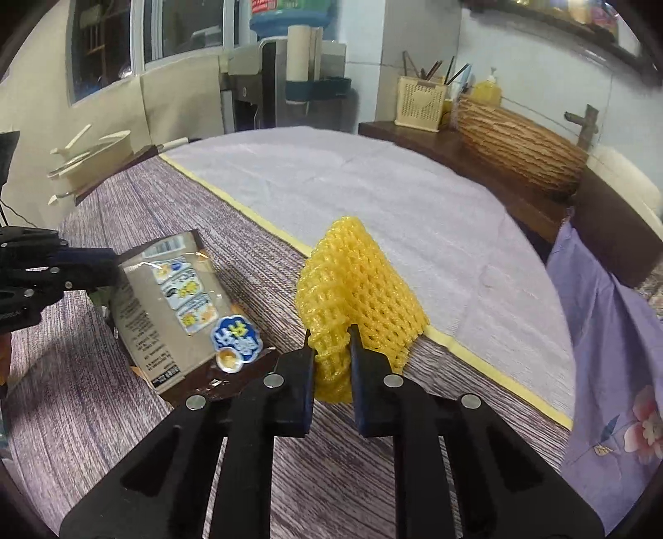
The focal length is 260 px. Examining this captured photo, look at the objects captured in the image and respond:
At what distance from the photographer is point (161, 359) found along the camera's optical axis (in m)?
0.112

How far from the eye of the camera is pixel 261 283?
0.206m

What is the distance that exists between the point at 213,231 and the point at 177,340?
16.1cm

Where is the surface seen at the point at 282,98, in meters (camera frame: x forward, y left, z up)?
(0.600, 0.142, 0.481)

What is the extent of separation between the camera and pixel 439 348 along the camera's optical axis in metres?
0.171

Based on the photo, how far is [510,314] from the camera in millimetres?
192

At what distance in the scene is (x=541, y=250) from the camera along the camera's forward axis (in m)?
0.355

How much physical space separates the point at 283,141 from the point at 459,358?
456 millimetres

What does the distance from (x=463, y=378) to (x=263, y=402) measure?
0.148 m

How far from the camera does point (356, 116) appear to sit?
0.711 metres

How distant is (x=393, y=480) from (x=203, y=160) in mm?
502

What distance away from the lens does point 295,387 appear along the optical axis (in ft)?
0.253

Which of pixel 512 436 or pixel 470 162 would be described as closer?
pixel 512 436

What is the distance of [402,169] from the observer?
0.373 metres

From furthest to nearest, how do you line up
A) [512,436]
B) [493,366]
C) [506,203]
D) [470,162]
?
[470,162]
[506,203]
[493,366]
[512,436]

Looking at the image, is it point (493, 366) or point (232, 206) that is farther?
point (232, 206)

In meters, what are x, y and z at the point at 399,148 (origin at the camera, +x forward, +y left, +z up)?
(0.443, -0.130, 0.232)

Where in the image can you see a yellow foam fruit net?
(361, 282)
